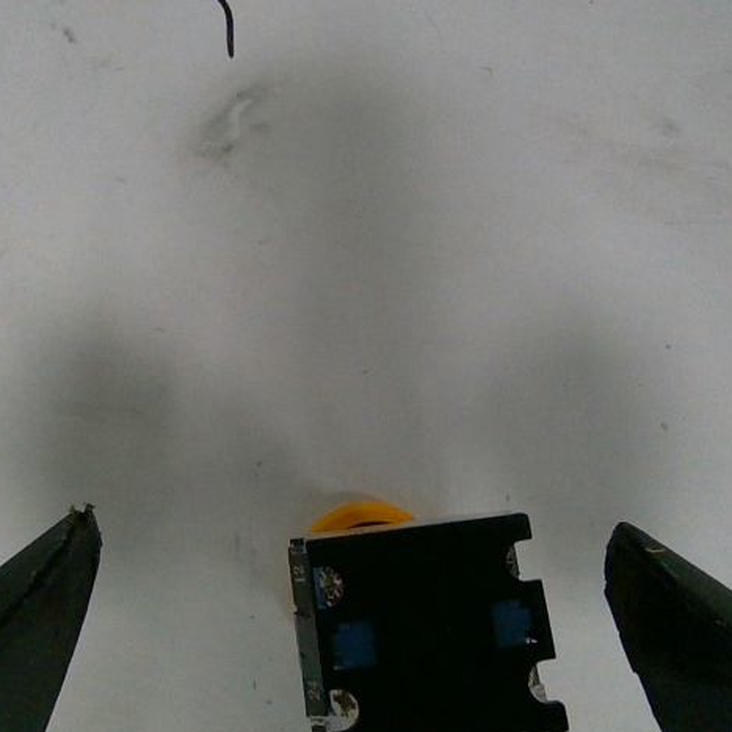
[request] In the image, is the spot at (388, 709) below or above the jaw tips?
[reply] Below.
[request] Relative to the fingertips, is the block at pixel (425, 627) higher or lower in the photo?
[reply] Lower.
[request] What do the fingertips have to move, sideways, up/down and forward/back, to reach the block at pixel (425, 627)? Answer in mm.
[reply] 10 mm to the right / 4 mm down / 19 mm back.
